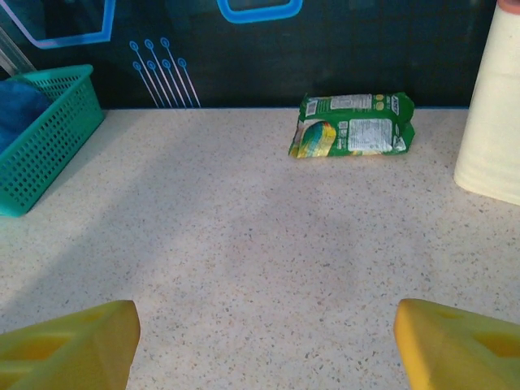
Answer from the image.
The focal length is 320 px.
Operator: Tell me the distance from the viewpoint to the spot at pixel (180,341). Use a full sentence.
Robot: The spot at pixel (180,341) lies at roughly 0.338 meters from the camera.
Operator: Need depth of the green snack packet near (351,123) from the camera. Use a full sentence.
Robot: The z-distance from the camera to the green snack packet near (351,123) is 0.457 meters.
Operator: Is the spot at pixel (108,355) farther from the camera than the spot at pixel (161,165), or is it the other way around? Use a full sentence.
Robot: Of the pair the spot at pixel (108,355) and the spot at pixel (161,165), the one farther out is the spot at pixel (161,165).
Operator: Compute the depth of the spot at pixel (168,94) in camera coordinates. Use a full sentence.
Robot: Measured from the camera, the spot at pixel (168,94) is 0.653 meters away.
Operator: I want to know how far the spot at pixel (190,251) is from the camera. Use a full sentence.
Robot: Measured from the camera, the spot at pixel (190,251) is 0.411 meters away.
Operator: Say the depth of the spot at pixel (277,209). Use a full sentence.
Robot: The camera depth at the spot at pixel (277,209) is 0.419 meters.
